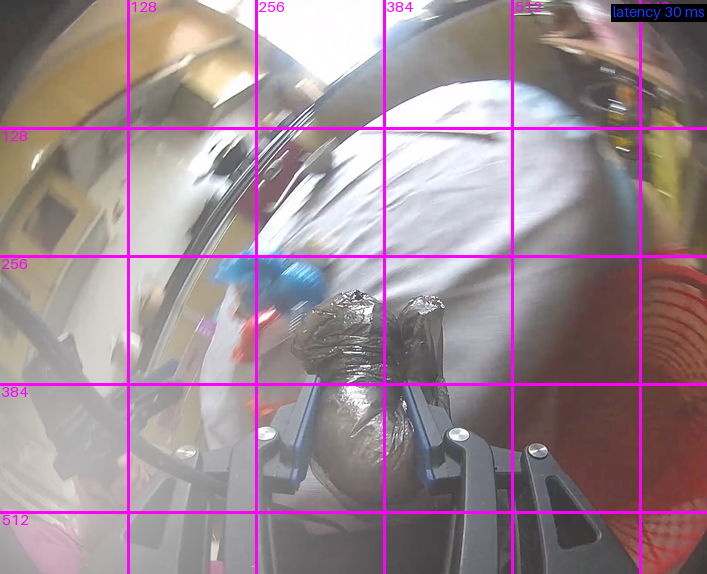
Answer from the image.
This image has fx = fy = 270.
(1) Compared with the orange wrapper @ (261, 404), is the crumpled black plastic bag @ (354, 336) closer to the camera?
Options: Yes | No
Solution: Yes
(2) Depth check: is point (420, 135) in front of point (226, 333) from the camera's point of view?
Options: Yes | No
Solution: Yes
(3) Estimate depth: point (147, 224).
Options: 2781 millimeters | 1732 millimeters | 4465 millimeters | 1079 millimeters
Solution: 1079 millimeters
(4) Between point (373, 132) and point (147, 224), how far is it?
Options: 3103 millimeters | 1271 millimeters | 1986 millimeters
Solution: 1271 millimeters
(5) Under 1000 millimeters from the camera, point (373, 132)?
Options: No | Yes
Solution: Yes
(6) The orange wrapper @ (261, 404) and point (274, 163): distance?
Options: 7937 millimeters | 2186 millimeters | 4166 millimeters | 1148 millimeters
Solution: 1148 millimeters
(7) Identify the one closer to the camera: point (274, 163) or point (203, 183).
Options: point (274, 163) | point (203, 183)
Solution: point (274, 163)
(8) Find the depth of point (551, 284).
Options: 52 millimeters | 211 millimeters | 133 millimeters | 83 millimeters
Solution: 133 millimeters
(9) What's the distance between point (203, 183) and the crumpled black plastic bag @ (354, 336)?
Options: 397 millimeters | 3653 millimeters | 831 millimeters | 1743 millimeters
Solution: 1743 millimeters
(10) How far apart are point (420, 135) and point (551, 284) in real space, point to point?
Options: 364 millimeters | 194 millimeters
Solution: 364 millimeters
